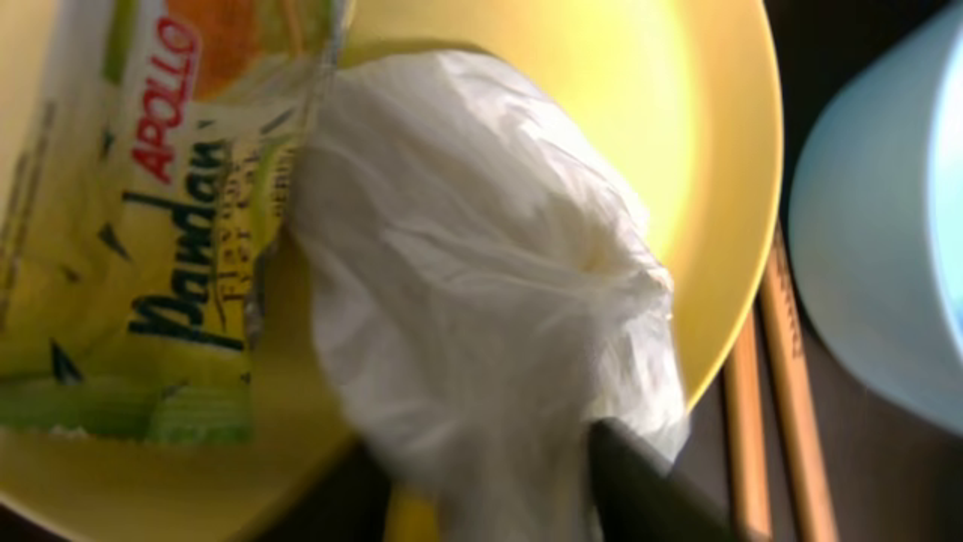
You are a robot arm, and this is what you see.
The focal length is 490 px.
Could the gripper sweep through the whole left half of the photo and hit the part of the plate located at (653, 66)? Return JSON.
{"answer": "no"}
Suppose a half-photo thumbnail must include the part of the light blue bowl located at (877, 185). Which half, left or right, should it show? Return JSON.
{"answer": "right"}
